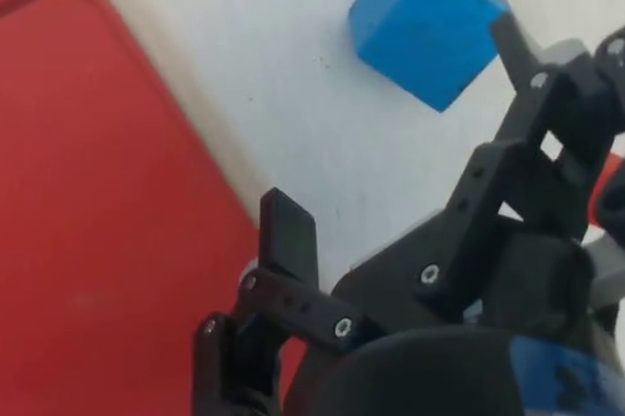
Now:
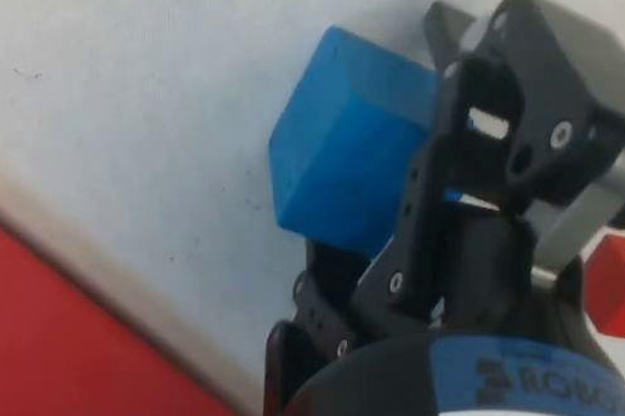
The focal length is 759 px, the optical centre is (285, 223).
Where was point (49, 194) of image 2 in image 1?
[174, 22]
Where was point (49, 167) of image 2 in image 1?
out of view
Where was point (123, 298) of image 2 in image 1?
[205, 127]
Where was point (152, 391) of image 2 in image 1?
[206, 218]
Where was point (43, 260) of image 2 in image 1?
[153, 79]
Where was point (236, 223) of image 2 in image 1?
[308, 76]
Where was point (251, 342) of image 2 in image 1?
[294, 188]
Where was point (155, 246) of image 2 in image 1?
[242, 84]
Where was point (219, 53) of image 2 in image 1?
out of view
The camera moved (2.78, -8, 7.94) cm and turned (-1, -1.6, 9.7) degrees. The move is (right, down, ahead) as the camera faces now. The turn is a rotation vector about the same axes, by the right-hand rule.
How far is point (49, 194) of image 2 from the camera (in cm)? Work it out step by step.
Match in image 1: (174, 22)
Lens distortion: small
With the camera's turn undone = (174, 22) rotated by (1, 1.6, -9.7) degrees = (162, 29)
Disparity in y = 29 - 194 = -165 px
Pixels from centre = 29 - 223 = -194 px
Depth = (focal length × move down - pixels from centre × move ahead) / disparity = (759 × (-8) - (-194) × 7.94) / (-165) = (-6072 - (-1540.36)) / (-165) = -4531.64 / (-165) = 27.5 cm
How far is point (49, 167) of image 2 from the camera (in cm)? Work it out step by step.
Match in image 1: out of view, so can't triangulate
Depth ≈ 26.8 cm
